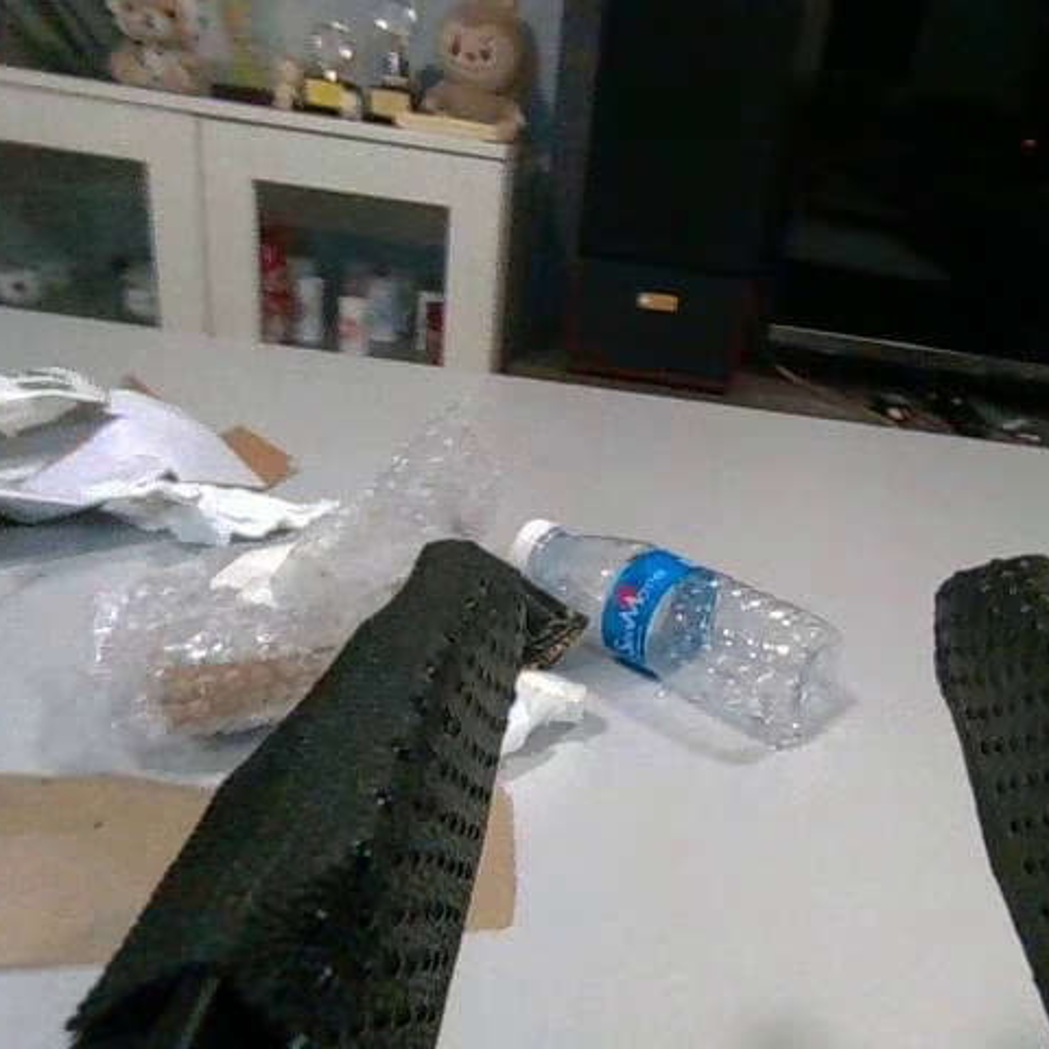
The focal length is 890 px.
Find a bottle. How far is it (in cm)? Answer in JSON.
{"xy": [731, 645], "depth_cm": 33.9}
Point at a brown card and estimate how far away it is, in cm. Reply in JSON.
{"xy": [71, 851], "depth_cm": 24.7}
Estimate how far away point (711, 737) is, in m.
0.340
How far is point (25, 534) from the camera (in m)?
0.403
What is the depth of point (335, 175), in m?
1.078
